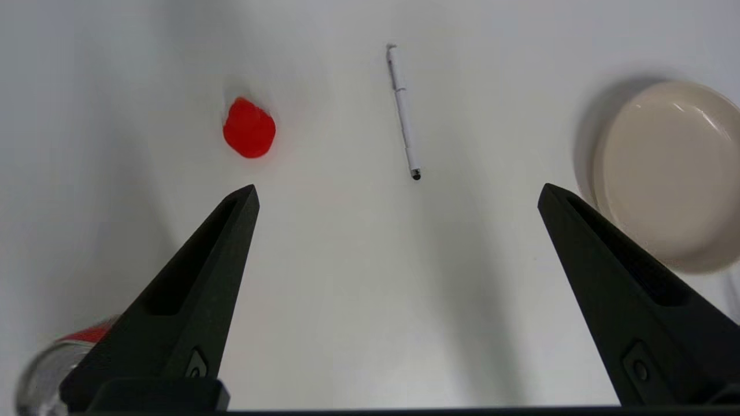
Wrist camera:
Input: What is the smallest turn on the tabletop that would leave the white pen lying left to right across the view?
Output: 79°
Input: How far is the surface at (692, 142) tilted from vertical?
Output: 87°
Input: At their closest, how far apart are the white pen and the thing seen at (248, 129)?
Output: 124 mm
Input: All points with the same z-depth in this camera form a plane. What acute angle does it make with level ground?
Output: 10°
